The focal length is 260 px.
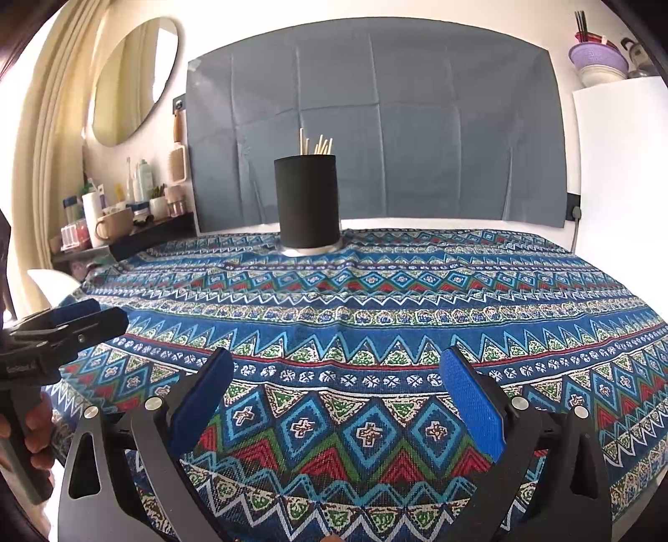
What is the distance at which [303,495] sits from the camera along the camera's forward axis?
0.086 metres

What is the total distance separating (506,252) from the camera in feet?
1.248

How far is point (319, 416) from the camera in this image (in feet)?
0.438

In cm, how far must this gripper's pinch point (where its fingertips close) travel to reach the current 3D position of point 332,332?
8.5

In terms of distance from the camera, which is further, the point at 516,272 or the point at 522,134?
the point at 522,134

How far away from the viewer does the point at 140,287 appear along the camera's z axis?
33.8cm

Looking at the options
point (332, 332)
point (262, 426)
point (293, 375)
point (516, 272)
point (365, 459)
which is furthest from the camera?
point (516, 272)

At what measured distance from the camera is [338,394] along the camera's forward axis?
150 millimetres

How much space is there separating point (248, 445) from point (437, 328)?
0.566 ft

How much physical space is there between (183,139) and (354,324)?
0.817 m

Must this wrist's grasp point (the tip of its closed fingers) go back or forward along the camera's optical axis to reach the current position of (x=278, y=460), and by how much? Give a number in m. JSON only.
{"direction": "back", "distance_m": 0.023}

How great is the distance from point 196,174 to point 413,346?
2.615ft

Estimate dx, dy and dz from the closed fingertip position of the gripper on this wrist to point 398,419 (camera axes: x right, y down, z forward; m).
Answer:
(0.036, 0.044, -0.001)

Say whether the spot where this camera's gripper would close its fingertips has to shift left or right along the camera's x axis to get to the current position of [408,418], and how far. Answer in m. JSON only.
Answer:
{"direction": "right", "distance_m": 0.042}

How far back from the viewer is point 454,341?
18.9 centimetres

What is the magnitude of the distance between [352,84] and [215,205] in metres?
0.533

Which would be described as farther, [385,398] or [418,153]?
[418,153]

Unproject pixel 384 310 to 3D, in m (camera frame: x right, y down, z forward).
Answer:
(0.049, 0.031, 0.245)

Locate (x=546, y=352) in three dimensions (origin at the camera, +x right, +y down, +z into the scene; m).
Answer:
(0.175, 0.061, 0.150)

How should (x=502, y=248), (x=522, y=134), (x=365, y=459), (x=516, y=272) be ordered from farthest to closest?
(x=522, y=134), (x=502, y=248), (x=516, y=272), (x=365, y=459)

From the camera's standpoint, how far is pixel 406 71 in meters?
0.485

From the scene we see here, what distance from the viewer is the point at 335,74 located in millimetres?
517

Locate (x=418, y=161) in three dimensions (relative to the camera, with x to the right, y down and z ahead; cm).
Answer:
(21.6, -29.5, 58.0)

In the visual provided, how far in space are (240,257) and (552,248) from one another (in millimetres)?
634

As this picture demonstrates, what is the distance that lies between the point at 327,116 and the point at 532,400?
68.7 cm

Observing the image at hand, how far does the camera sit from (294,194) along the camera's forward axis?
39.5cm

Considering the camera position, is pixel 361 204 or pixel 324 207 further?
pixel 361 204
